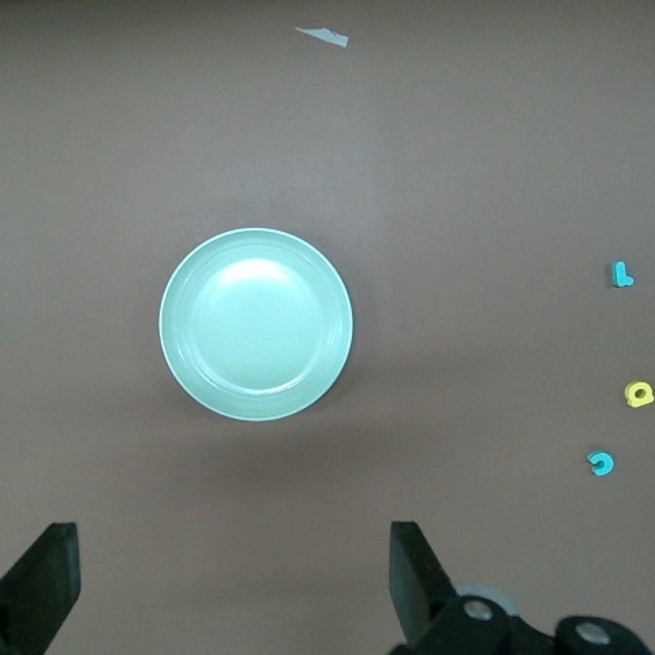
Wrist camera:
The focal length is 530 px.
Q: how far forward must the claw go to be level with the green plate seen at column 255, row 322
1. 26.7 centimetres 2. 39.2 centimetres
A: 2
Q: In the end effector frame, what up/down move lines me up with the green plate seen at column 255, row 322?
1. down 3.9 centimetres 2. up 3.9 centimetres
A: 2
